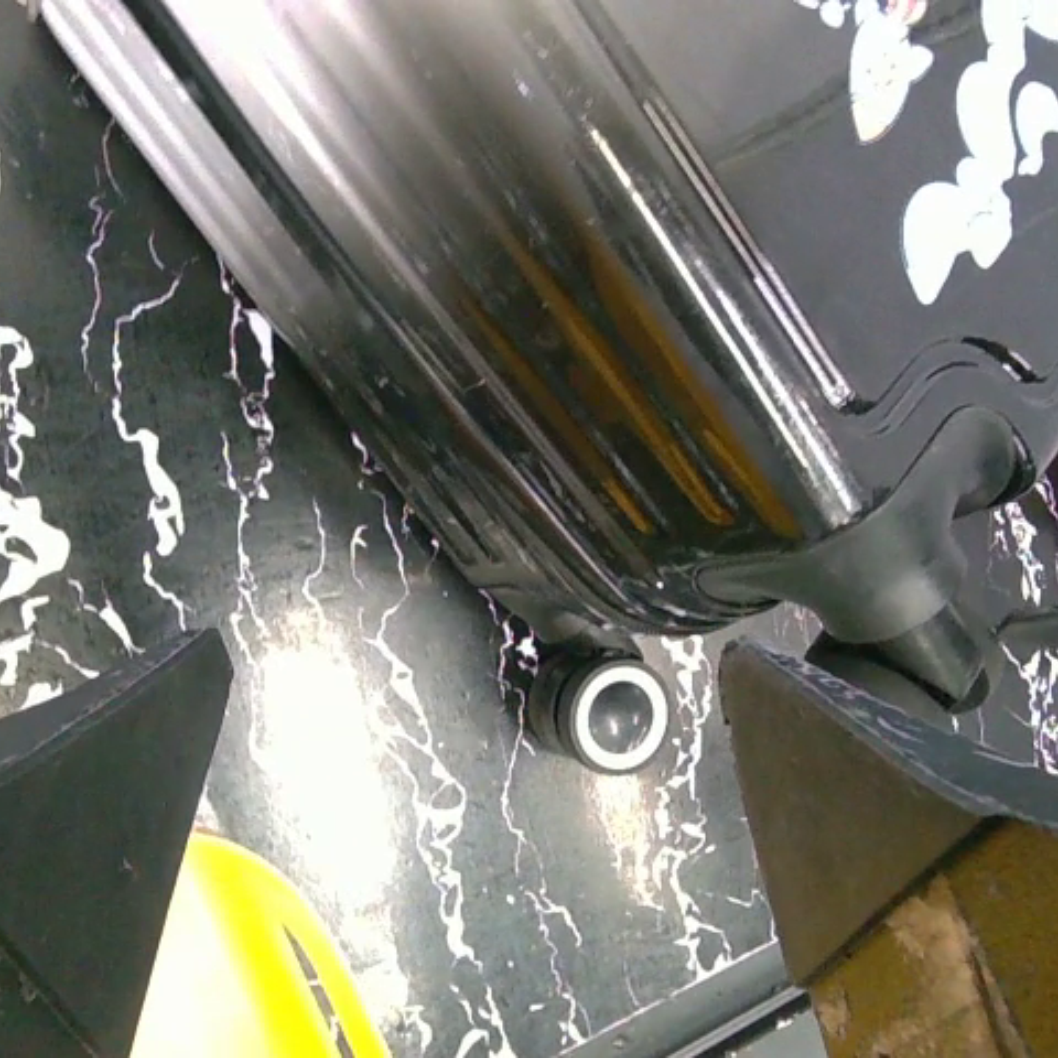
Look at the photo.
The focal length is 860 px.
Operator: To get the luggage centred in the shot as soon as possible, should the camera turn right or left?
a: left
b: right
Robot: b
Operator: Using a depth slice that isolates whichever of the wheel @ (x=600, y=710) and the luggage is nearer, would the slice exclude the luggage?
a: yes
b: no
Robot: b
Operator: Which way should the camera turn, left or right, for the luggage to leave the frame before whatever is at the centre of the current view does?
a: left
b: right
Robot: a
